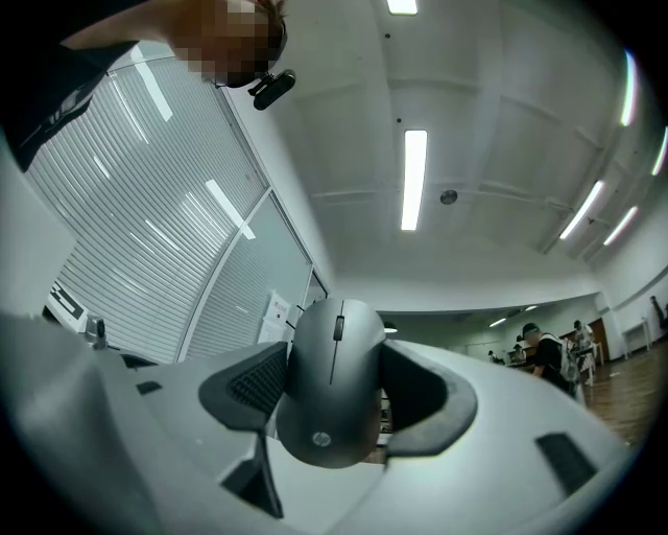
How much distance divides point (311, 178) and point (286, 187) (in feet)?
2.447

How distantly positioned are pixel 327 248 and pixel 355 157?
4.809 feet

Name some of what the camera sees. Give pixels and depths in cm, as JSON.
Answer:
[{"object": "mouse", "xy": [329, 392], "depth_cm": 7.1}]

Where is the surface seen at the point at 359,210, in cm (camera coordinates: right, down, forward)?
(43.8, -99.0, 271.0)

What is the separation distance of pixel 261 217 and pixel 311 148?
1541 millimetres

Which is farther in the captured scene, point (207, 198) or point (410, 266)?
point (410, 266)

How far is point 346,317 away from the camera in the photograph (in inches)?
3.73

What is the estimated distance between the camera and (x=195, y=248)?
0.630 m

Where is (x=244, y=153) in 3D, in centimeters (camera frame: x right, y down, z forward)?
(-63.4, -79.3, 87.7)

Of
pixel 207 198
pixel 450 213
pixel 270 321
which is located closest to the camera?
pixel 207 198

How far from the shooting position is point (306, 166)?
184.7cm

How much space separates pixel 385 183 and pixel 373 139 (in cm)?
69.0

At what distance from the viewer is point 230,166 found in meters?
0.782

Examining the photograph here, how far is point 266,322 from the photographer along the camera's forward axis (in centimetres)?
111.9

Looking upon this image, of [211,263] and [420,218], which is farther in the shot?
[420,218]

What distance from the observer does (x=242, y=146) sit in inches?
33.28

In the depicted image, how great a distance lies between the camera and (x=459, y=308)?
225.8 cm

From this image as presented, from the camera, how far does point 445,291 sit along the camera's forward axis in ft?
8.180
